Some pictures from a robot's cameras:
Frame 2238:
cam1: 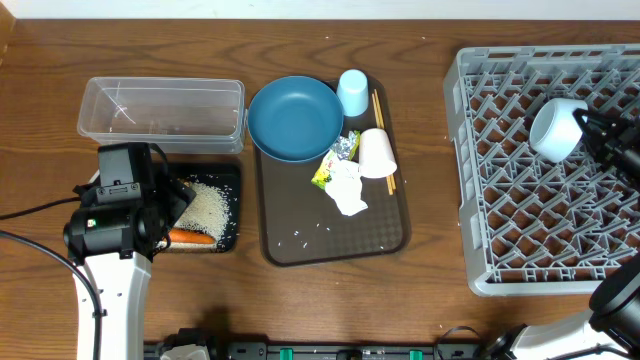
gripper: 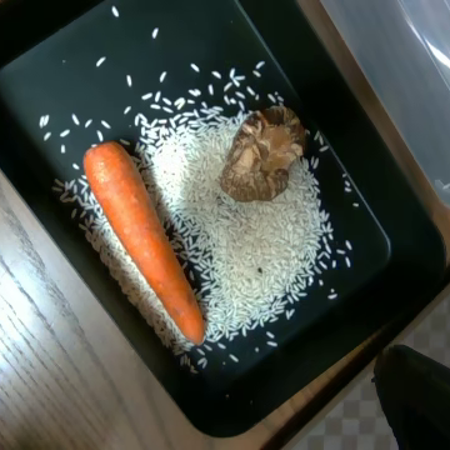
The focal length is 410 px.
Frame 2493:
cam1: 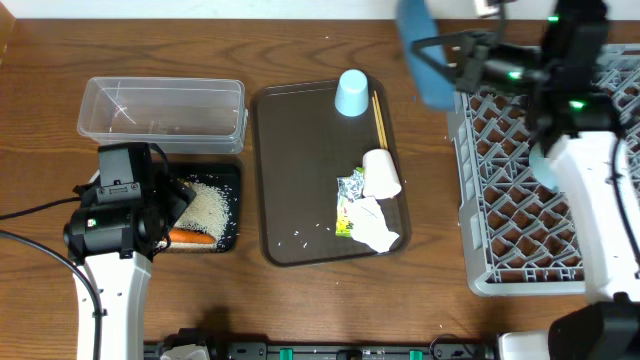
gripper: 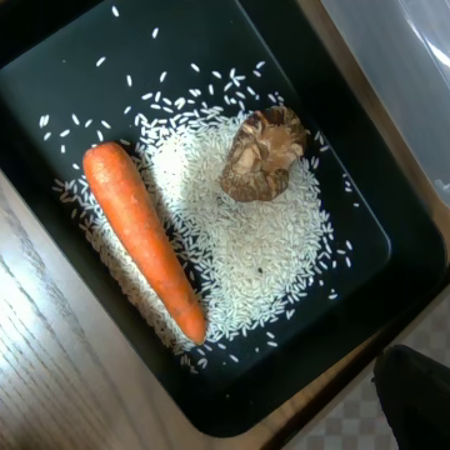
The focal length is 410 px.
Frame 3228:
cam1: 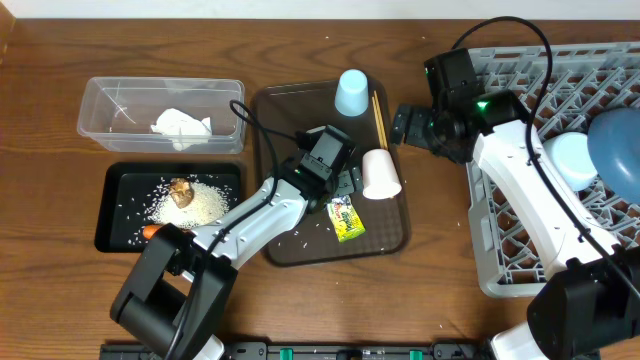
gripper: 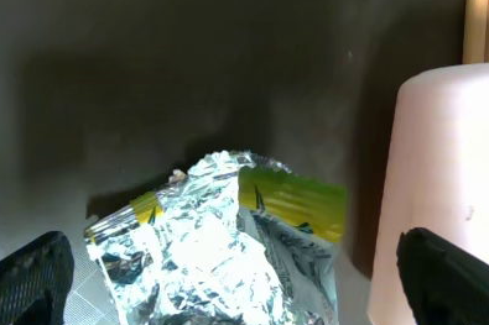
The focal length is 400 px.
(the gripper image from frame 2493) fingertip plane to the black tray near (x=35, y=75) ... 8 inches
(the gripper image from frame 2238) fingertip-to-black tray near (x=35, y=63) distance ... 9 inches
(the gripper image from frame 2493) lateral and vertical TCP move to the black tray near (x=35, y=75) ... left: 4 inches; up: 2 inches
